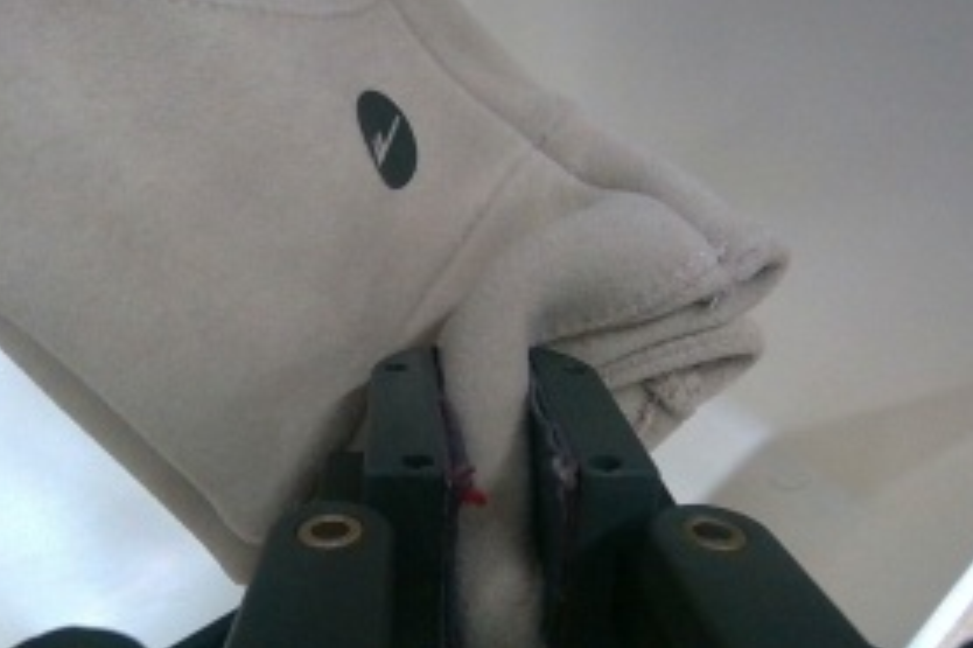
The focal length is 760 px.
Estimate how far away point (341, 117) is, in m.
0.12
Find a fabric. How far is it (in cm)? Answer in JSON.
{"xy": [232, 180], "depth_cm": 11.4}
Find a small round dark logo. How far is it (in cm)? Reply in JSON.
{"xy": [383, 117], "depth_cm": 12.6}
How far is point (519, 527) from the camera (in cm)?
8.5
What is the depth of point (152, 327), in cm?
10.7
